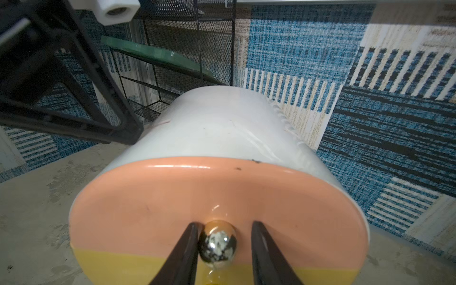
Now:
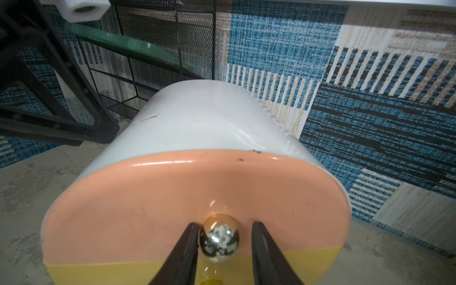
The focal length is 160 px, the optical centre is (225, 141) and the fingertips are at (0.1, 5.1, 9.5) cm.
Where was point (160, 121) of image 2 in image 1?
[172, 127]
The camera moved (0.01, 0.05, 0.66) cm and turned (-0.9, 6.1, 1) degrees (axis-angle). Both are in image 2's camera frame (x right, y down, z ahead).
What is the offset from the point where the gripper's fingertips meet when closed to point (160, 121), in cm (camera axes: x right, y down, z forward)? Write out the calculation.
Same point in image 1: (172, 127)
Lens distortion: small
Corrected for the turn = (172, 127) rotated by (0.9, -6.1, -1) degrees = (152, 125)
Parallax in x = 152 - 160 = -8 px, too small to triangulate
Depth ~ 12.1 cm
Right of the camera = (x - centre x) * depth / focal length = (160 - 225) * 12.1 / 160 = -4.9 cm
Down from the camera = (y - centre y) * depth / focal length = (121 - 141) * 12.1 / 160 = -1.5 cm
From the fingertips = (right, down, depth) - fingertips = (-4.9, -1.5, 12.1) - (0.1, 5.1, 9.5) = (-5.0, -6.6, 2.6) cm
Between the fingers? no
